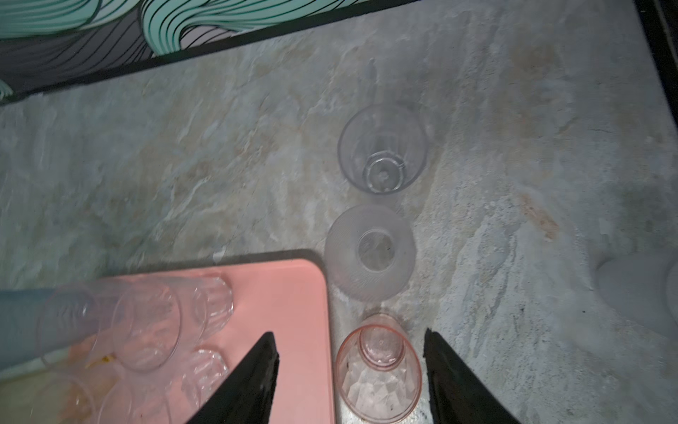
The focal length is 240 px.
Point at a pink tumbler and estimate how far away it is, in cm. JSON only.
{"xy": [378, 370], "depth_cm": 21.6}
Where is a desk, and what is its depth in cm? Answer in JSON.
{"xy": [514, 220], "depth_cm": 28.2}
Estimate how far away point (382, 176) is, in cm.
31.6
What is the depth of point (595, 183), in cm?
27.5
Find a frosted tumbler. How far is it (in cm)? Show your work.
Location: (368, 253)
Edge pixels: (324, 253), (416, 253)
Size in the image = 416 - 324 = 92 px
Physical size ≈ 11.5 cm
Depth = focal length * physical size / size in the image = 240 * 11.5 / 92 = 30.0 cm
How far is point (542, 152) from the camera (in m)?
0.29
